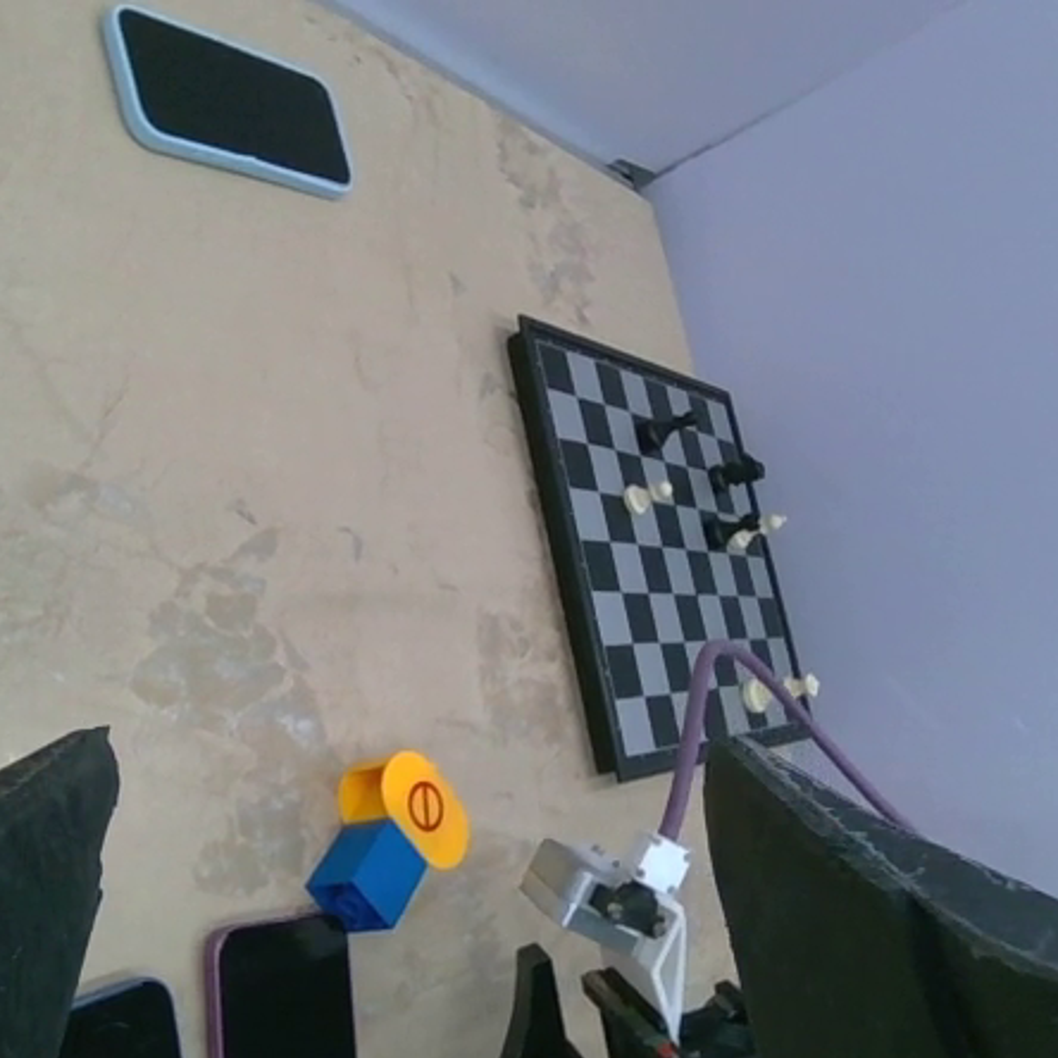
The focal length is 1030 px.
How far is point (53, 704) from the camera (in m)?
0.39
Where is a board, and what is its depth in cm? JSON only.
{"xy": [661, 594], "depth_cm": 73.5}
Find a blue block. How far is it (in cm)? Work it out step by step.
Position in the image: (368, 875)
Edge pixels: (340, 920), (398, 830)
Span in pixels = √((398 − 340)² + (920 − 830)²) = 107 px
Real span ≈ 4.6 cm
Depth = focal length × real span ÷ span in pixels = 1030 × 4.6 ÷ 107 = 44.3 cm
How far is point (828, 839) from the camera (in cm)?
9.9
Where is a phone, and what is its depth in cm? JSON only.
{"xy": [227, 108], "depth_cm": 54.2}
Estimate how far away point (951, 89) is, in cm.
83.7
